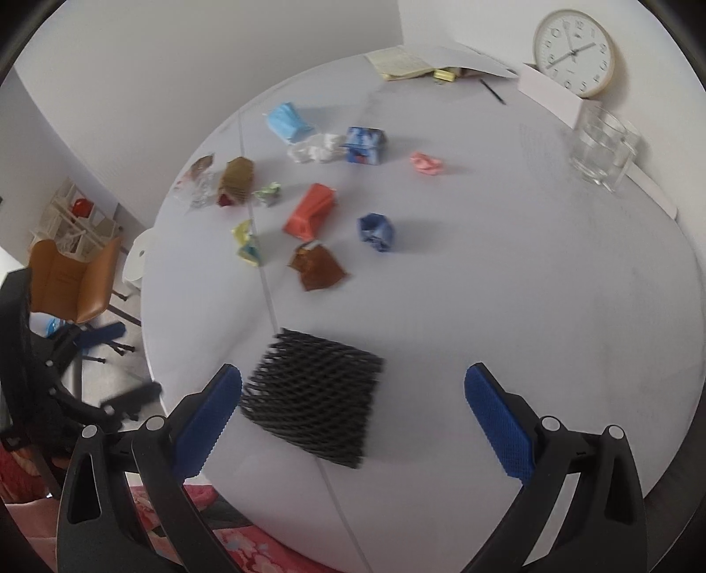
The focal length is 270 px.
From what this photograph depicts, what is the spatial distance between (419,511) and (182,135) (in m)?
1.46

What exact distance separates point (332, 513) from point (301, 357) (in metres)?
0.17

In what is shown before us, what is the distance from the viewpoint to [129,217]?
1894 millimetres

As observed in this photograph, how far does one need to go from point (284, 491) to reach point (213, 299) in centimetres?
25.1

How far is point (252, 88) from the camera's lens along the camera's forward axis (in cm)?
89.3

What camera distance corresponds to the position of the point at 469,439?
211mm

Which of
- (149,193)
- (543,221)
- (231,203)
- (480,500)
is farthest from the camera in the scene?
(149,193)

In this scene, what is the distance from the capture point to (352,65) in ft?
2.01

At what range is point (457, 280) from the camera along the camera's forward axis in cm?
28.0

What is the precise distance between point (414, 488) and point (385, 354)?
140mm

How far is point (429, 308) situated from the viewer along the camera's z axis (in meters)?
0.27

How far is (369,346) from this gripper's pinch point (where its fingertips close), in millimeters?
141

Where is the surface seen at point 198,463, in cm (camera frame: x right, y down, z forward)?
(-5.2, 5.8, 6.7)

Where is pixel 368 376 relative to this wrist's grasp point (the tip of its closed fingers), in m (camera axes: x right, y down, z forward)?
(0.013, 0.039, 0.103)

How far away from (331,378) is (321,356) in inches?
0.93

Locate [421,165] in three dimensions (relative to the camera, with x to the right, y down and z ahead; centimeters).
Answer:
(9.6, -17.3, 34.1)

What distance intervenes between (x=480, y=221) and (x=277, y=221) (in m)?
0.27

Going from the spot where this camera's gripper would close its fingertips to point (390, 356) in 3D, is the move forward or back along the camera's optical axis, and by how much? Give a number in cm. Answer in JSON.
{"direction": "forward", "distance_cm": 13.1}

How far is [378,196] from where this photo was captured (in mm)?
349

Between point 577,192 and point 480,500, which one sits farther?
point 577,192

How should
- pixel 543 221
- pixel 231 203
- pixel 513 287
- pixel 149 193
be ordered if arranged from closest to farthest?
pixel 513 287 → pixel 543 221 → pixel 231 203 → pixel 149 193

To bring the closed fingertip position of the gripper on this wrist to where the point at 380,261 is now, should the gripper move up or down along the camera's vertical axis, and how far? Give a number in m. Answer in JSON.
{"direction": "up", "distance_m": 0.070}

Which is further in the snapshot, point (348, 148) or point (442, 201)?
point (348, 148)

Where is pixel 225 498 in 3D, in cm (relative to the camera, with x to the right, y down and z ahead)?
(-14.5, 23.8, 21.7)

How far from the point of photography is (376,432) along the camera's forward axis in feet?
0.76

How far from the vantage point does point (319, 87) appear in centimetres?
56.0

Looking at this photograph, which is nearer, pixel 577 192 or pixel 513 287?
pixel 513 287
